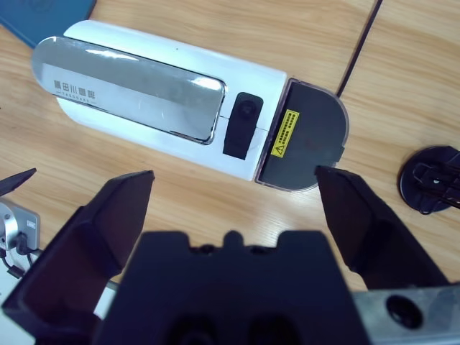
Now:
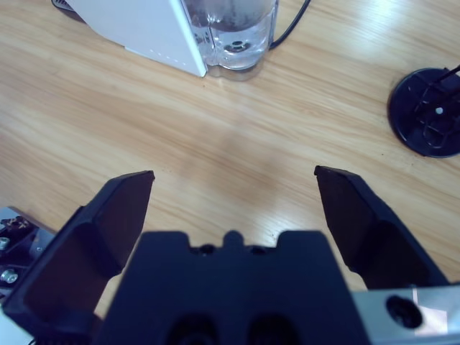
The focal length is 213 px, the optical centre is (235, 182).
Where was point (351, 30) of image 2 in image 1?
[372, 115]
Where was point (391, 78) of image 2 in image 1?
[402, 154]
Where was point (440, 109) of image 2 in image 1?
[437, 181]
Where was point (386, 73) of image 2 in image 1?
[398, 150]
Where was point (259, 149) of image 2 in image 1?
[301, 211]
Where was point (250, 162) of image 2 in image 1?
[295, 219]
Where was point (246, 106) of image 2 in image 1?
hidden
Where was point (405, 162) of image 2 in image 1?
[405, 215]
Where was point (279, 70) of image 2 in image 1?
hidden
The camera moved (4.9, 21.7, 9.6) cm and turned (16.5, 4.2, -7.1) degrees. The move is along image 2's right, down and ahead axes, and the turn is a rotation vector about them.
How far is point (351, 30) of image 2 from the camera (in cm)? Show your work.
Same point in image 1: (372, 115)
Lens distortion: small
With the camera's turn undone = (372, 115) rotated by (-16.5, -4.2, 7.1) degrees = (350, 195)
Shift in y = 195 − 30 = 165 px
Pixels from centre = 195 − 182 = 13 px
Depth = (focal length × move down − pixels from centre × move ahead) ÷ shift = (213 × 21.7 − 13 × 9.6) ÷ 165 = (4622.1 − 124.8) ÷ 165 = 4497.3 ÷ 165 = 27.3 cm
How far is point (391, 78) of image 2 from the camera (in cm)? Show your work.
Same point in image 1: (402, 154)
Lens distortion: small
With the camera's turn undone = (402, 154) rotated by (-16.5, -4.2, 7.1) degrees = (379, 235)
Shift in y = 235 − 78 = 157 px
Pixels from centre = 235 − 182 = 53 px
Depth = (focal length × move down − pixels from centre × move ahead) ÷ shift = (213 × 21.7 − 53 × 9.6) ÷ 157 = (4622.1 − 508.8) ÷ 157 = 4113.3 ÷ 157 = 26.2 cm
